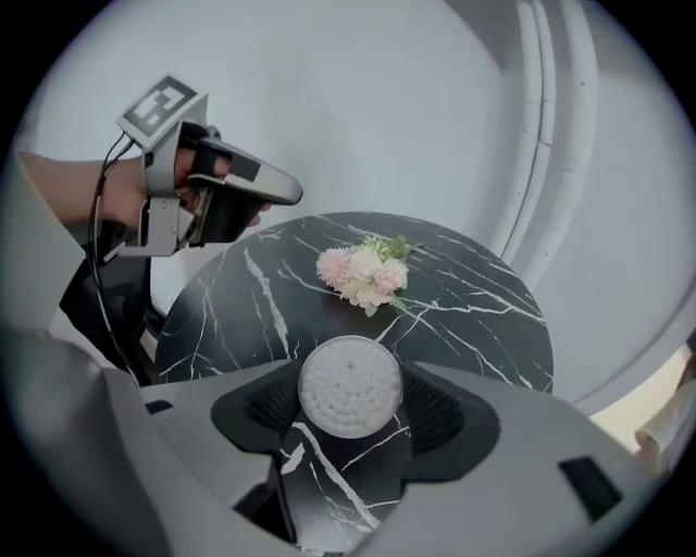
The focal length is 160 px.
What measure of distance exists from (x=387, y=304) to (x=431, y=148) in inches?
29.60

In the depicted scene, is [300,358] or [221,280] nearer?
[300,358]

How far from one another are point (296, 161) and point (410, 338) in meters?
0.683

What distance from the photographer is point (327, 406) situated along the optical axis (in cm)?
7.8

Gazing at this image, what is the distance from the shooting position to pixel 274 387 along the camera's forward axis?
6.4 cm

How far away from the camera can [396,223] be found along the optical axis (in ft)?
1.842

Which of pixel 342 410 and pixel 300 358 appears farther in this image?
pixel 300 358

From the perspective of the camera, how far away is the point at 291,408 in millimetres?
75

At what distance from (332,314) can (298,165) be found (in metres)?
0.599

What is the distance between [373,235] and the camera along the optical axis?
0.471 metres

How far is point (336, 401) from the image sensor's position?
79mm

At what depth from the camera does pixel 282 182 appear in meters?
0.144

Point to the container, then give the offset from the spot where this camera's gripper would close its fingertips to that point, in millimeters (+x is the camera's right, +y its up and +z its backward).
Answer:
[351, 386], offset (7, -7, 24)

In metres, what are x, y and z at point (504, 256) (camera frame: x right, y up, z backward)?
(0.667, 0.103, -0.565)

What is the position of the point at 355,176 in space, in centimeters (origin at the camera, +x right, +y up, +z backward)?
(1.5, 42.1, -61.0)

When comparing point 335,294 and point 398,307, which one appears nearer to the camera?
point 398,307

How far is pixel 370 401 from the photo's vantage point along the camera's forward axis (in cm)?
7.8

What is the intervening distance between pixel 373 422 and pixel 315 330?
0.162 m
